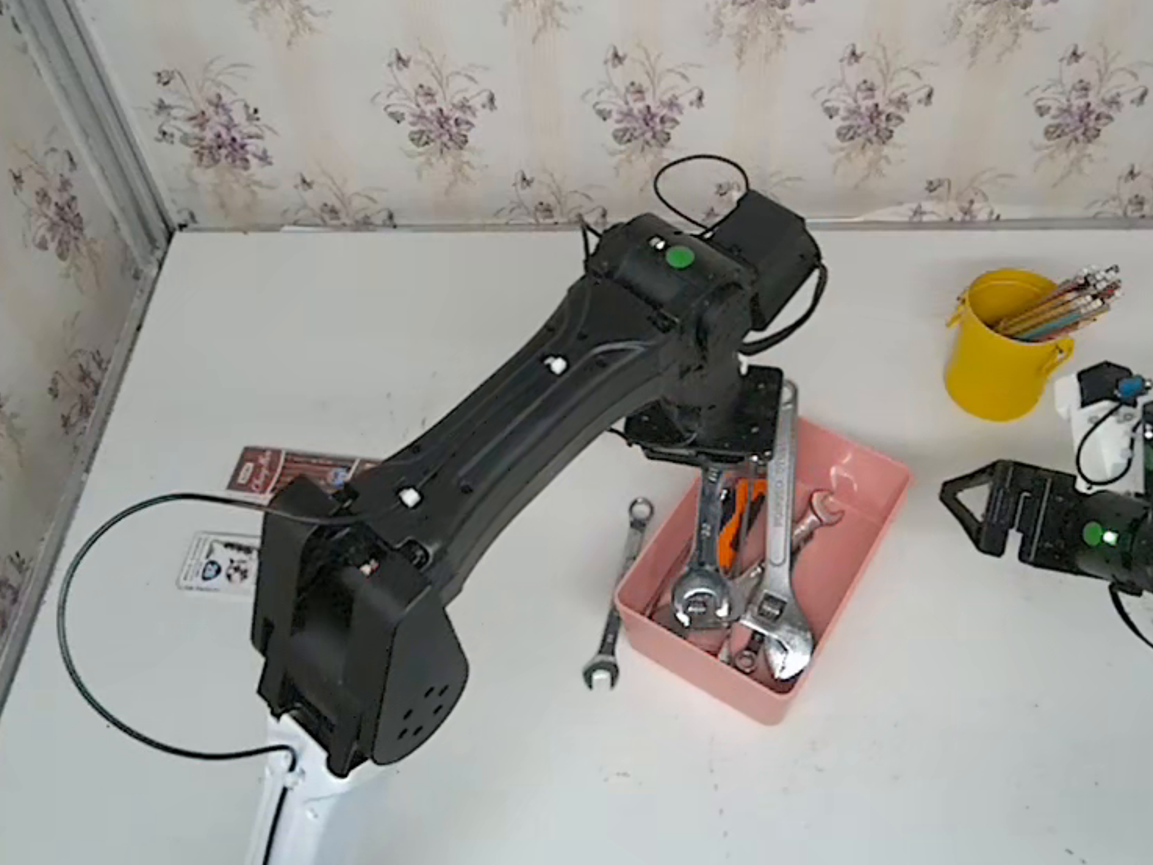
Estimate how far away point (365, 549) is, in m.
0.541
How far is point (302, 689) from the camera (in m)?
0.554
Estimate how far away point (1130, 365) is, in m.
0.803
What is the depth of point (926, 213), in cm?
126.7
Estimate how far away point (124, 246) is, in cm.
121.6
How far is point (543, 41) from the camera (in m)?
1.103
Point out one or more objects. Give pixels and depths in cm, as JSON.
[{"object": "colored pencils bunch", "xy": [1070, 305], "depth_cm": 96.3}, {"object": "yellow pencil cup", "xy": [984, 366], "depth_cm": 100.4}]
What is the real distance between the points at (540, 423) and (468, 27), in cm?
64.0
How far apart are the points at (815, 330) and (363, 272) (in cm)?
69.0
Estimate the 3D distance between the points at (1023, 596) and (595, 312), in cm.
54.9
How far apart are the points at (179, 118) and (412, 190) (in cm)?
23.9
